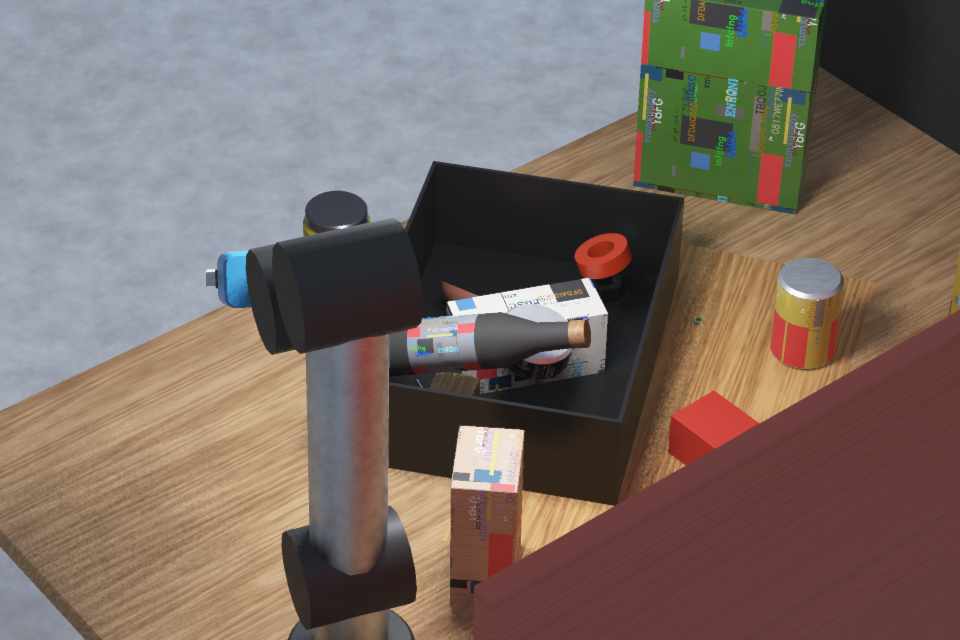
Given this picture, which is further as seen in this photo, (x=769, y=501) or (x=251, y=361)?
(x=251, y=361)

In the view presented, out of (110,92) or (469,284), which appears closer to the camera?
(469,284)

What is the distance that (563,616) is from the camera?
1859 millimetres

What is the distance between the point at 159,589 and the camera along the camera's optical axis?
2.59m

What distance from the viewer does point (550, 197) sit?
2952 mm

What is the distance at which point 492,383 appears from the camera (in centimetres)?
281.5

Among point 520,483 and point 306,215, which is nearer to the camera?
point 520,483

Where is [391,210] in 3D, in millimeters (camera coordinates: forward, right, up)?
(4361, -153, 190)

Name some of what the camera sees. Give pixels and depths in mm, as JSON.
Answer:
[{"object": "can", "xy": [806, 313], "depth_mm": 2808}]

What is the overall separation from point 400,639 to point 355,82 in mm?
2303

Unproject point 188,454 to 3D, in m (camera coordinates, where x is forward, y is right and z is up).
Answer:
(2.744, -0.318, -0.147)

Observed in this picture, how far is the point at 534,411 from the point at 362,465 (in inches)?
15.62

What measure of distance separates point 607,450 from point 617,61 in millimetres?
2177

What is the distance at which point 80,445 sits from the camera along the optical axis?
9.034ft

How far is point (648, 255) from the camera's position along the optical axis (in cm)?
297.3

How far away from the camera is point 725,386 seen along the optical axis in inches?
111.86

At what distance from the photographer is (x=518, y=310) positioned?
107.93 inches

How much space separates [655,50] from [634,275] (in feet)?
0.88
